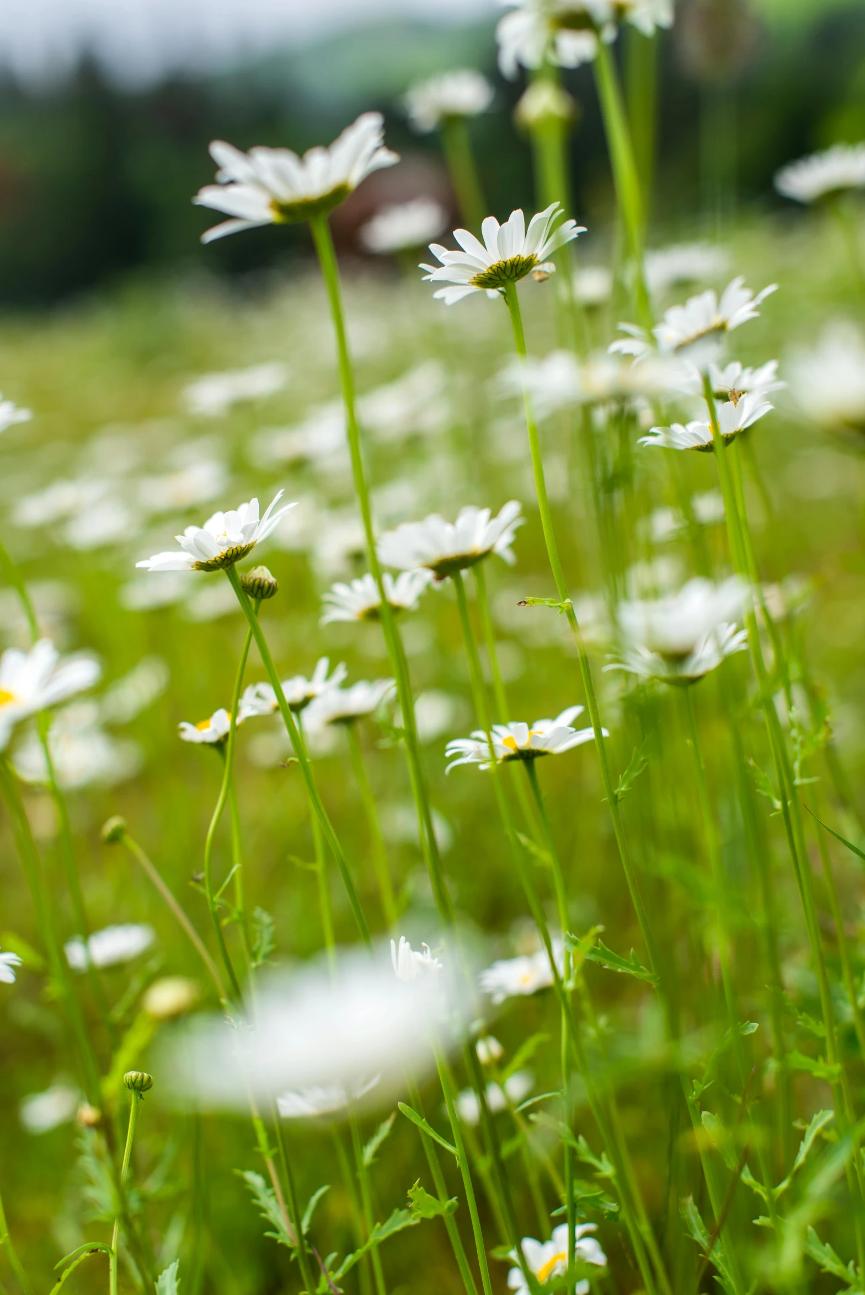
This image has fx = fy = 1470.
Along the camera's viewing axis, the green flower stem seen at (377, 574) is 35.8cm out.
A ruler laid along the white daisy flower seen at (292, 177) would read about 4.9cm.
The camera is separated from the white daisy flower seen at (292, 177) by 35.8cm.
